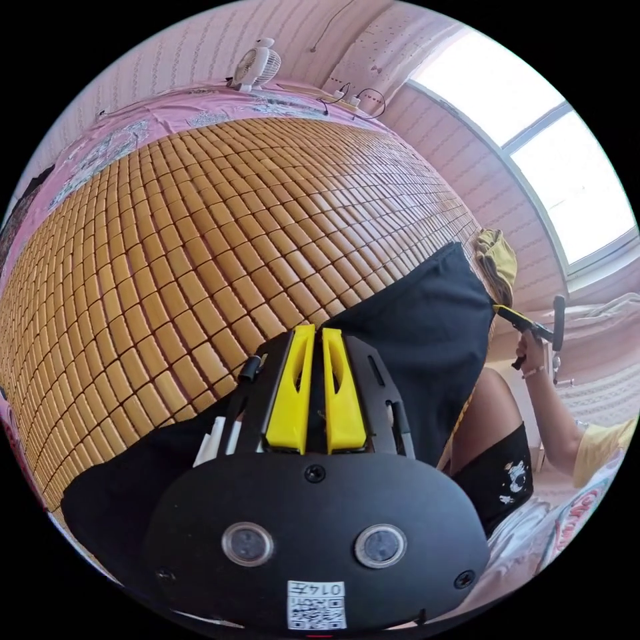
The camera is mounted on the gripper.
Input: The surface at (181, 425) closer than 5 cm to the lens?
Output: no
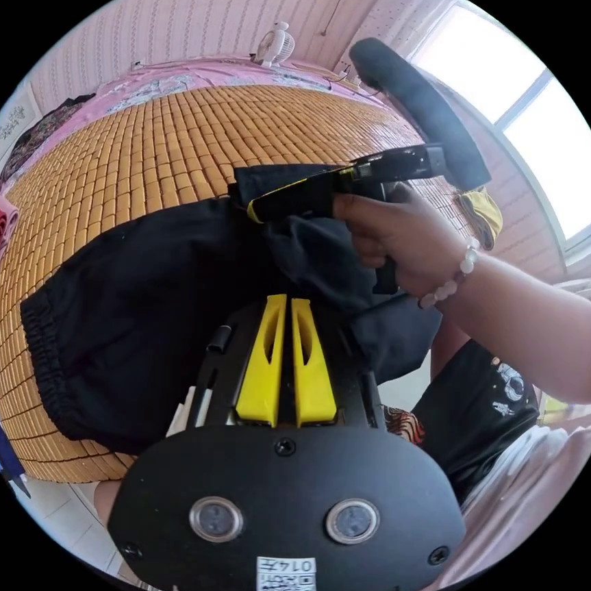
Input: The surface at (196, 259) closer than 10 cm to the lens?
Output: no
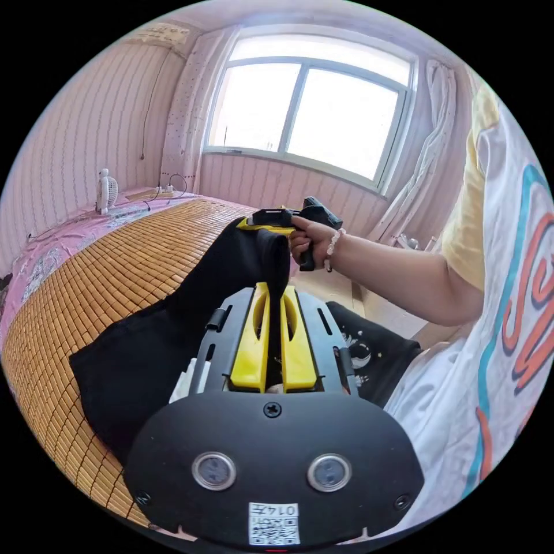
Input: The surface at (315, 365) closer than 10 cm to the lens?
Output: yes
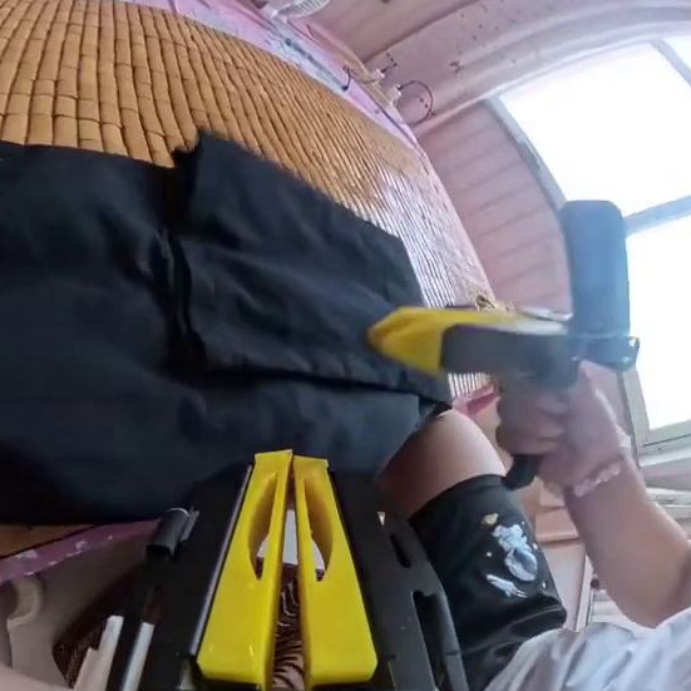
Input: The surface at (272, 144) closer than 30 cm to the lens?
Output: no
